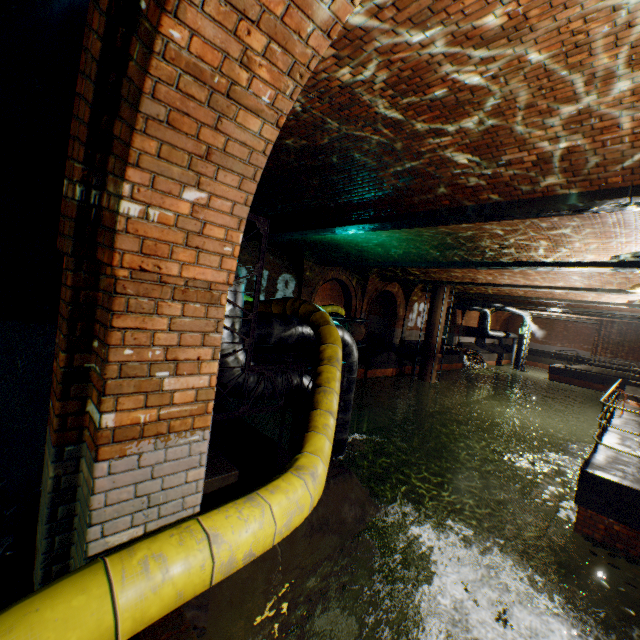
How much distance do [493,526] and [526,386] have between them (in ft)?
97.4

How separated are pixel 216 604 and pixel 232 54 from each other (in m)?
3.60

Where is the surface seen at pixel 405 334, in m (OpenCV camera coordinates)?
(6.37, 1.08, 23.86)

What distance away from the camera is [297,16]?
1480mm

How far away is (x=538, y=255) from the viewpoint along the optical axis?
8.57 metres

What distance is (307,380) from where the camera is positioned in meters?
5.38

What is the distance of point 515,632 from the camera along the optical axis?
7.69 m

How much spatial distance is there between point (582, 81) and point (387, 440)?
17.9m

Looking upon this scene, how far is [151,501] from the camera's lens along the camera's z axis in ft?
6.59

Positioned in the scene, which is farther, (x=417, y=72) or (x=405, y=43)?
(x=417, y=72)

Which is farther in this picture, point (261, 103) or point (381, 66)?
point (381, 66)

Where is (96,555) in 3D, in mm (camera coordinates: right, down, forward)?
(-1281, 1350, 1834)

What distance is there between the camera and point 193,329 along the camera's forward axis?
205 centimetres

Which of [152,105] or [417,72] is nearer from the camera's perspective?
[152,105]

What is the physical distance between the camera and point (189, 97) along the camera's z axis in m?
1.57

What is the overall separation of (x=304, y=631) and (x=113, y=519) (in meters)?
1.73

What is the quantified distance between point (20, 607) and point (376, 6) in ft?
13.4

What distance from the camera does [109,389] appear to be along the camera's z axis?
69.6 inches

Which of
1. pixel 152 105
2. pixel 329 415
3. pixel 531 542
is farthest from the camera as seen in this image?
pixel 531 542

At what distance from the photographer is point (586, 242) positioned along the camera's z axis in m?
7.34

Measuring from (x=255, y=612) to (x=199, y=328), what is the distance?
90.0 inches

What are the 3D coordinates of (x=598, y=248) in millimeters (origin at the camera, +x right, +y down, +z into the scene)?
(6473, -1662, 7438)

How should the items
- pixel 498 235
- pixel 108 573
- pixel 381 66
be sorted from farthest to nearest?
1. pixel 498 235
2. pixel 381 66
3. pixel 108 573
